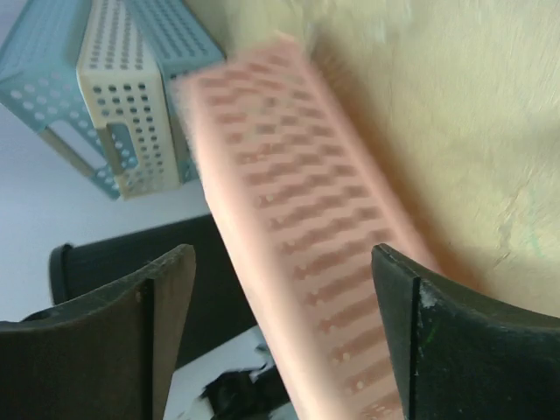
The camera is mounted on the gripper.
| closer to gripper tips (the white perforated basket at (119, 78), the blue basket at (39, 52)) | the white perforated basket |
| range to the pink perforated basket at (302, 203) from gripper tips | 5 cm |
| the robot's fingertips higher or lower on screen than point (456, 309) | higher |
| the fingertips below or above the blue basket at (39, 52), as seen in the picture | below |
